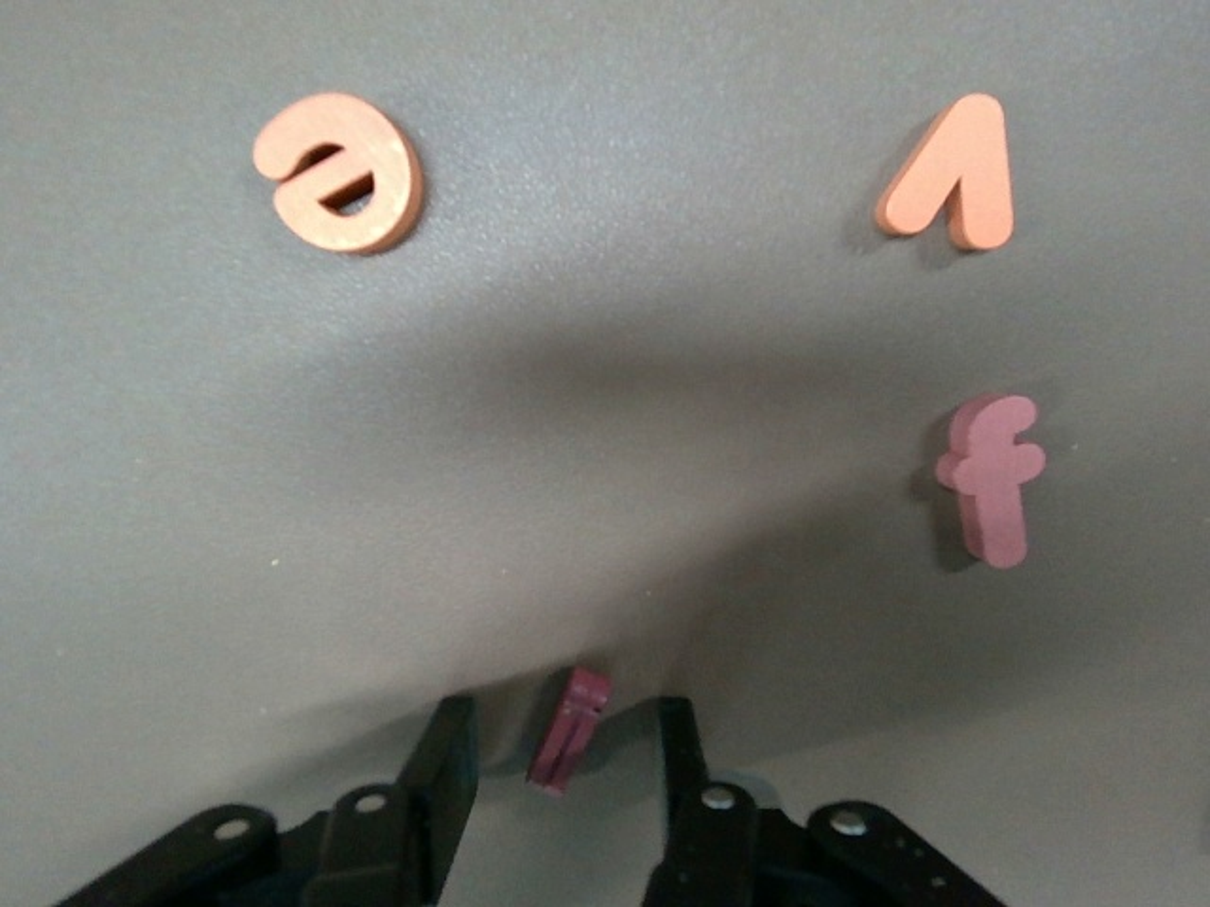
| the small orange letter located at (333, 152) width estimate (centimetres) | 2.5 |
| the small orange letter located at (333, 152) camera depth (centimetres) | 12.6 |
